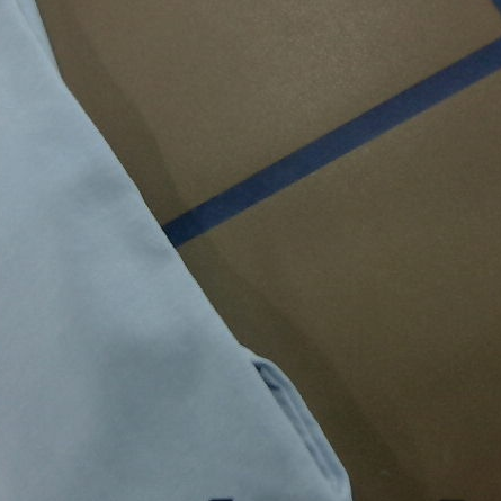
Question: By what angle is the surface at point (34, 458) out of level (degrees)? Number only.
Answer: 4

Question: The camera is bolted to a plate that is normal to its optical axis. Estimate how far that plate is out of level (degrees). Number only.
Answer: 19

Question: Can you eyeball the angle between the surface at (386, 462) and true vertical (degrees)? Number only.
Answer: 90

